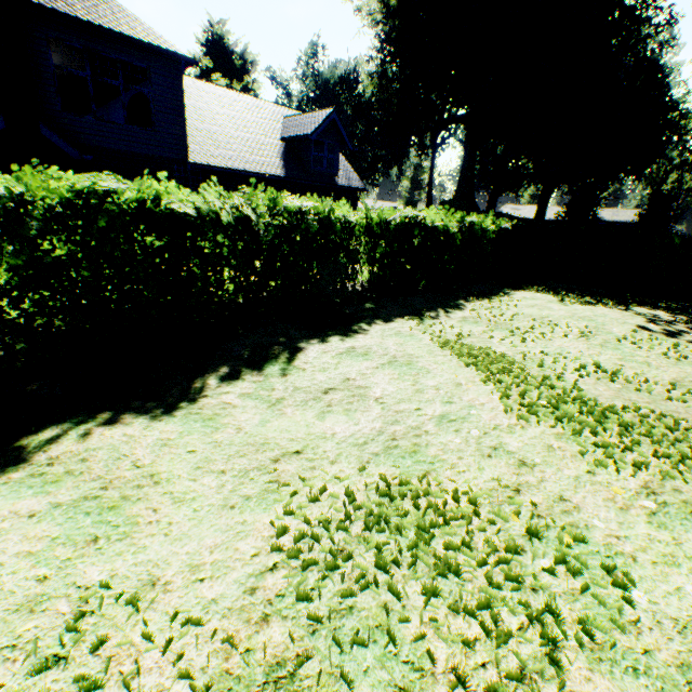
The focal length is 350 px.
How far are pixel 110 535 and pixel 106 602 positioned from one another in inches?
21.4

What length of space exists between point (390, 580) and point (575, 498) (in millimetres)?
2024

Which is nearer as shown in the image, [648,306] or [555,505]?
[555,505]

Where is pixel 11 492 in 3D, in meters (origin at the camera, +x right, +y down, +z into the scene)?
(-2.77, 1.21, 2.86)

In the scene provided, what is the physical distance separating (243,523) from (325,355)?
3.09 metres

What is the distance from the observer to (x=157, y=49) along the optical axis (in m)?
12.0

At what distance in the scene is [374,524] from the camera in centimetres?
273

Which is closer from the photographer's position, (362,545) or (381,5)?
(362,545)

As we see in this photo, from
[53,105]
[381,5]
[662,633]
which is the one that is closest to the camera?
[662,633]

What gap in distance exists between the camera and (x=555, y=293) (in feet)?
40.4

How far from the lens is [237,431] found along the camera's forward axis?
3.90 metres

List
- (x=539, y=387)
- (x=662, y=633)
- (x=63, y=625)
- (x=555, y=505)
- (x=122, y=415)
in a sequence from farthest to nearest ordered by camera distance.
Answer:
(x=539, y=387)
(x=122, y=415)
(x=555, y=505)
(x=662, y=633)
(x=63, y=625)

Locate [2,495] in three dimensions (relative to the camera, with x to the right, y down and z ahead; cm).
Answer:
(-280, 122, 282)

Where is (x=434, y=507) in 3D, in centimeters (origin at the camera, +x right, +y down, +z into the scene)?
(75, 137, 293)

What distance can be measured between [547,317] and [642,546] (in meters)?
7.22

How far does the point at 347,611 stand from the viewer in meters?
2.15

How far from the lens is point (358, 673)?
73.7 inches

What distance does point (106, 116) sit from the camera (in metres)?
19.9

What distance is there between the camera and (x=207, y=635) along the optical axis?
6.56 ft

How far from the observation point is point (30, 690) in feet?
5.52

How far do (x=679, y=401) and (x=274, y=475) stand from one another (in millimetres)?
6022

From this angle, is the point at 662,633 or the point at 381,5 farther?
the point at 381,5

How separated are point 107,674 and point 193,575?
586mm
